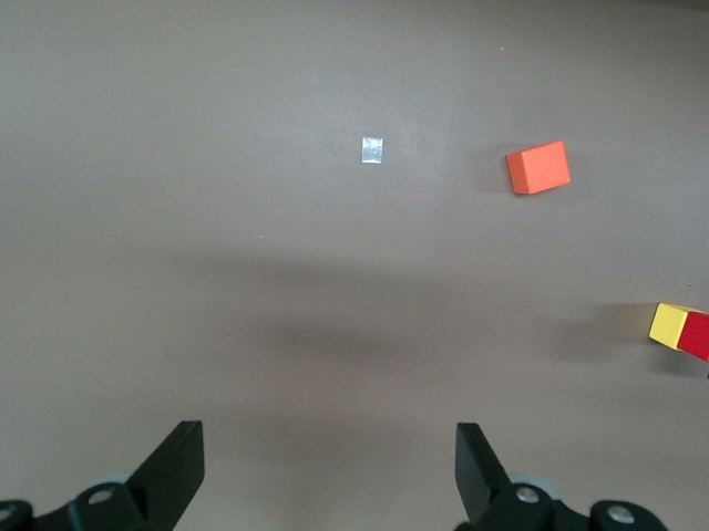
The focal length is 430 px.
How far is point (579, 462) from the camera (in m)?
0.61
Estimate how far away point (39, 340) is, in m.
0.55
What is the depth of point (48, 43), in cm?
48.4
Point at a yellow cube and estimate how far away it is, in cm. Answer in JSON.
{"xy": [668, 323], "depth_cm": 54.9}
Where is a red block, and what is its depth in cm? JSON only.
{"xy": [692, 342], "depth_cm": 50.8}
